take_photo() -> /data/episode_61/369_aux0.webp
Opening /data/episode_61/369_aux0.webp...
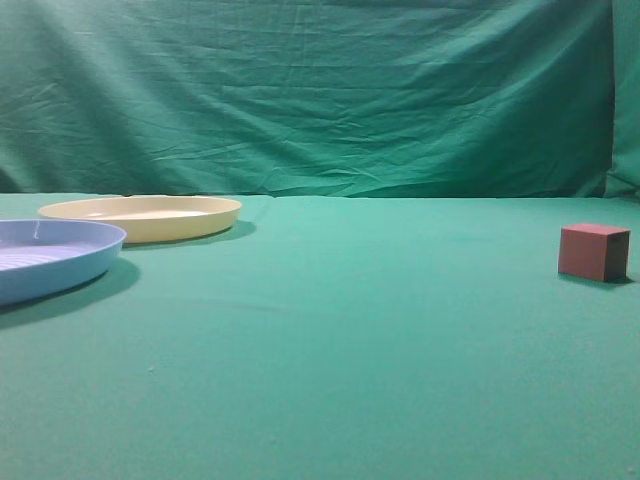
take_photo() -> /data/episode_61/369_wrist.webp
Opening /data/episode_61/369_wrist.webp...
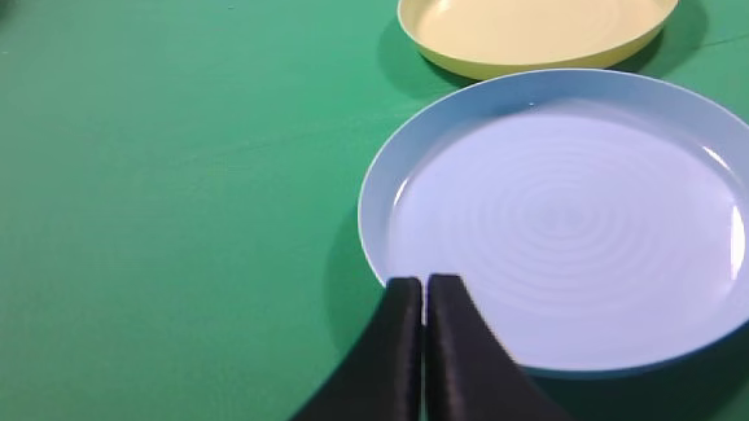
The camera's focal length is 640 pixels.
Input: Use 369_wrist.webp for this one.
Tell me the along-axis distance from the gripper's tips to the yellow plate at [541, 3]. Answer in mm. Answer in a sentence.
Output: Measured along the approach axis, the fingertips are short of the yellow plate at [541, 3] by 399mm.
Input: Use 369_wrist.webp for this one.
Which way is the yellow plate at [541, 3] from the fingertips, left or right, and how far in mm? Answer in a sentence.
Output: I need to move sideways to line up with the yellow plate at [541, 3], and the move is 92mm to the right.
